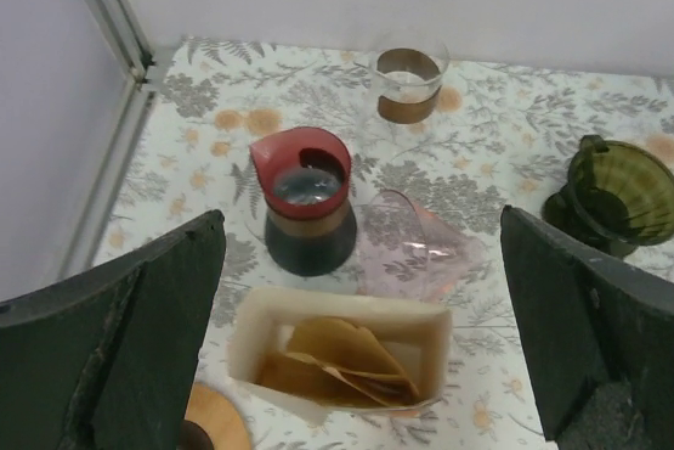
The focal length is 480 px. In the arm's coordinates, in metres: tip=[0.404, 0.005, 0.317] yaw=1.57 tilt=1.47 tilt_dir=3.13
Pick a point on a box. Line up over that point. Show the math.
Box: pixel (413, 328)
Going straight down, the gripper lands at: (355, 361)
Error right in the picture ~ 0.040 m
Error up in the picture ~ 0.022 m
Picture right, in the arm's axes = (cos(yaw), sin(yaw)) = (cos(1.57), sin(1.57)) = (0.001, 1.000)
Picture up, in the arm's axes = (-sin(yaw), cos(yaw)) = (-1.000, 0.001)
Move = error right * picture right + error up * picture up = 0.040 * (0.001, 1.000) + 0.022 * (-1.000, 0.001) = (-0.022, 0.040) m
Target = tip + move = (0.404, 0.005) + (-0.022, 0.040) = (0.382, 0.045) m
Distance to move = sqrt((-0.022)**2 + 0.040**2) = 0.046 m
Lined up already (within 0.02 m)? 0.046 >= 0.02, so no
